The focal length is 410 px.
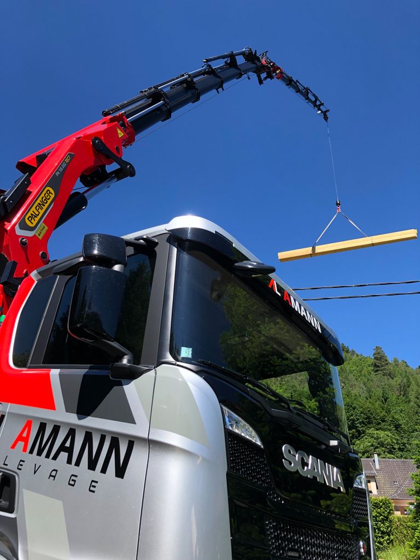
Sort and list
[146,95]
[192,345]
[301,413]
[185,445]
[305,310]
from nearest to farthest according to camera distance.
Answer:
[185,445], [192,345], [301,413], [305,310], [146,95]

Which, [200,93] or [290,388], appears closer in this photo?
[290,388]

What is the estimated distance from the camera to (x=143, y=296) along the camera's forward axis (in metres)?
2.12

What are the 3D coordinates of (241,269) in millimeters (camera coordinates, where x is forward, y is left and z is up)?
(2363, -182, 61)

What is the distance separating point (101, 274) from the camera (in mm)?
1875

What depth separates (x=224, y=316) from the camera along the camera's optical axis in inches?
89.0

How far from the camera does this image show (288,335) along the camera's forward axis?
9.64 ft

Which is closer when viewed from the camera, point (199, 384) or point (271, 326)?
point (199, 384)

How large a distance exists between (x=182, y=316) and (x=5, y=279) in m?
2.12

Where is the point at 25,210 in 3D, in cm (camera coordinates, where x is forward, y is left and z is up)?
(410, 182, 69)

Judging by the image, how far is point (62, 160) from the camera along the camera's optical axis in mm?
4785

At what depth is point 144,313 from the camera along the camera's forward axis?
2.06 m

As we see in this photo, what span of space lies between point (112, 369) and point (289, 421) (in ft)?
2.98

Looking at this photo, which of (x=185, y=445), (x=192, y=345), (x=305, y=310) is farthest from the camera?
(x=305, y=310)

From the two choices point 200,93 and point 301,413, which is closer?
point 301,413

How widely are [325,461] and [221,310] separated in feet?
3.20

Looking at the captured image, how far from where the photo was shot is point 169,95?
751cm

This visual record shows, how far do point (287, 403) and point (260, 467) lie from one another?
0.61 m

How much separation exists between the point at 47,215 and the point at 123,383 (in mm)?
3067

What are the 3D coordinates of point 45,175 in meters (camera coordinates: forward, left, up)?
(4.54, 1.80, 1.14)

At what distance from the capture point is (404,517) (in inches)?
1123

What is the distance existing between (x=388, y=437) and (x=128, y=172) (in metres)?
73.0

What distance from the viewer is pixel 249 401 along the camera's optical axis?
6.21 feet
